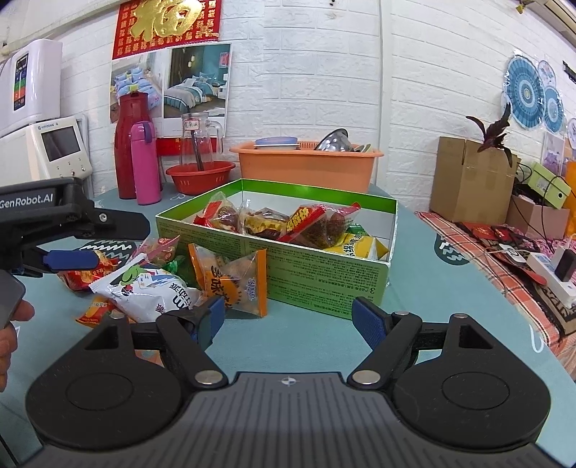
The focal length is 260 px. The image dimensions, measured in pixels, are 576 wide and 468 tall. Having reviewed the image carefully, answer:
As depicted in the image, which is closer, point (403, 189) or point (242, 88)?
point (242, 88)

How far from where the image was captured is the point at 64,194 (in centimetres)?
9.0

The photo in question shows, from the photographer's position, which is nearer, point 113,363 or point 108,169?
point 113,363

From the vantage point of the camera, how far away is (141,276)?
0.216 metres

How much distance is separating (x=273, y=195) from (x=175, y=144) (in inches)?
16.60

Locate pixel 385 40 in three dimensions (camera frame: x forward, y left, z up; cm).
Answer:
(59.3, -27.6, 56.0)

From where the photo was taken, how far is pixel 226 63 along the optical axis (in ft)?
1.982

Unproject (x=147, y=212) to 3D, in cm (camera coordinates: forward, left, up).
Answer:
(51.7, 30.5, 4.4)

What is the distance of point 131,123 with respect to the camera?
560 mm

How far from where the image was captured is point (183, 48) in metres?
0.576

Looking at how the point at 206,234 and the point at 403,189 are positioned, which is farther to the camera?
the point at 403,189

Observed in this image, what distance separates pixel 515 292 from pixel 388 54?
69.3 cm

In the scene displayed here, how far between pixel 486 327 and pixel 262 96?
71.5 centimetres

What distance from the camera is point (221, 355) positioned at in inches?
7.92

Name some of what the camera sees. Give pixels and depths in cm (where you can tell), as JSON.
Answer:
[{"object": "red bowl", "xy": [200, 173], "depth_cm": 57.9}, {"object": "orange-edged clear pack", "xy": [230, 281]}, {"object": "green cartoon", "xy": [151, 292], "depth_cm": 20.9}, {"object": "pink flask", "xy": [144, 162], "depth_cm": 52.7}, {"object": "red jug", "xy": [125, 162], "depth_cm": 58.6}, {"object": "power strip", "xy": [551, 274]}]

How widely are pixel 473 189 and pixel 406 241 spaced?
437mm

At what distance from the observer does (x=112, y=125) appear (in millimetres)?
660

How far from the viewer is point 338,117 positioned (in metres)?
0.700
